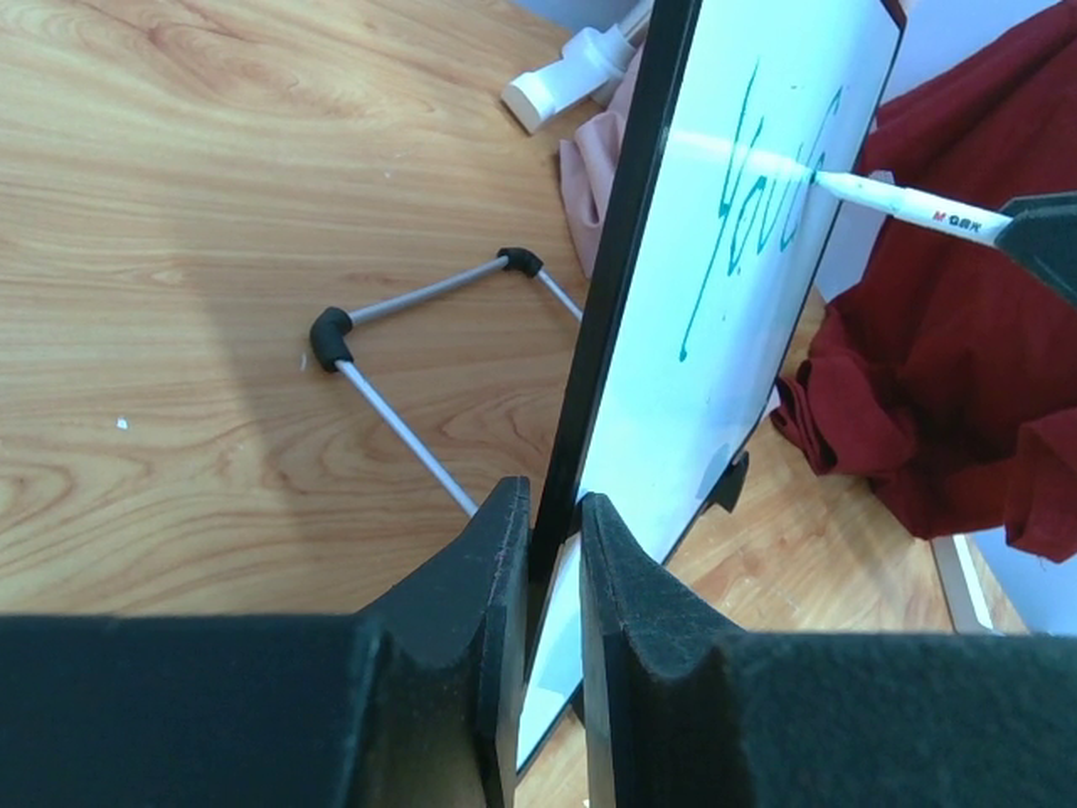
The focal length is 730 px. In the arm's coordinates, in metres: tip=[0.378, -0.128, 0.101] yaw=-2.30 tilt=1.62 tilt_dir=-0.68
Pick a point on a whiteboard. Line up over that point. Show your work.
Whiteboard: pixel (716, 219)
Where the gripper would land: (554, 501)
Gap right in the picture ≈ -0.002 m
Gap up in the picture ≈ 0.041 m
Picture right, in the arm's axes = (cos(yaw), sin(yaw)) = (cos(-2.30), sin(-2.30)) = (-0.666, -0.746)
Picture up, in the arm's axes = (-sin(yaw), cos(yaw)) = (0.746, -0.666)
Move = gap right × picture right + gap up × picture up = -0.002 × (-0.666, -0.746) + 0.041 × (0.746, -0.666) = (0.032, -0.026) m
New position = tip + move = (0.378, -0.128) + (0.032, -0.026) = (0.410, -0.154) m
Length of the move = √(0.032² + (-0.026)²) = 0.041 m
Lined up already (within 0.02 m)? 0.041 ≥ 0.02, so no
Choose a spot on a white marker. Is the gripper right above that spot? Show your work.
White marker: pixel (924, 209)
Where the gripper would land: (554, 501)
Gap right in the picture ≈ 0.092 m
Gap up in the picture ≈ 0.122 m
Picture right, in the arm's axes = (cos(yaw), sin(yaw)) = (cos(-2.30), sin(-2.30)) = (-0.666, -0.746)
Picture up, in the arm's axes = (-sin(yaw), cos(yaw)) = (0.746, -0.666)
Move = gap right × picture right + gap up × picture up = 0.092 × (-0.666, -0.746) + 0.122 × (0.746, -0.666) = (0.030, -0.150) m
New position = tip + move = (0.378, -0.128) + (0.030, -0.150) = (0.408, -0.278) m
Length of the move = √(0.030² + (-0.150)²) = 0.153 m
Lined up (within 0.02 m)? 0.153 ≥ 0.02, so no
